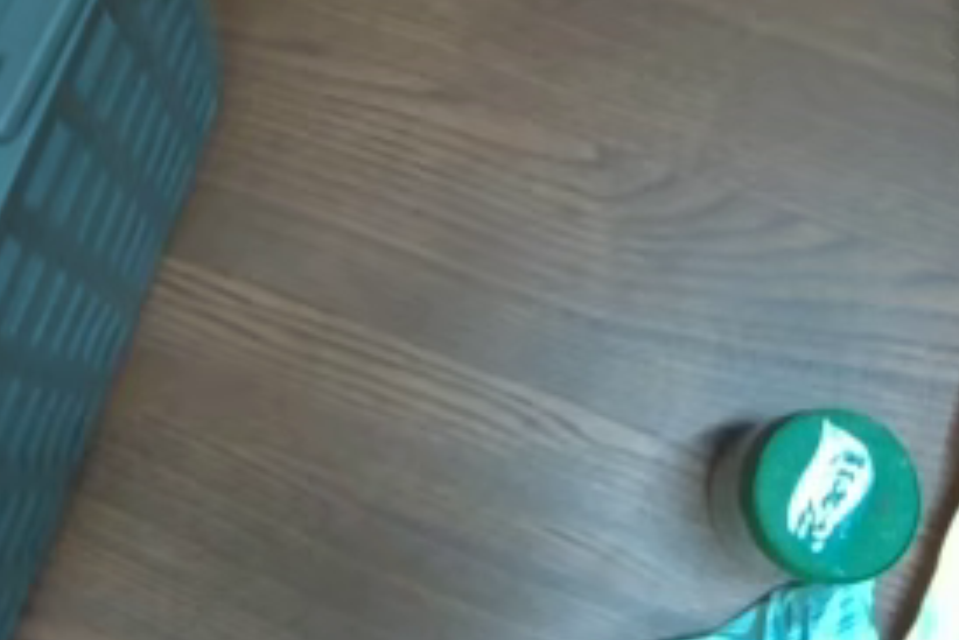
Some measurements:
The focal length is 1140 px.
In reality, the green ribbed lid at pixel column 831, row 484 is 68 mm wide.
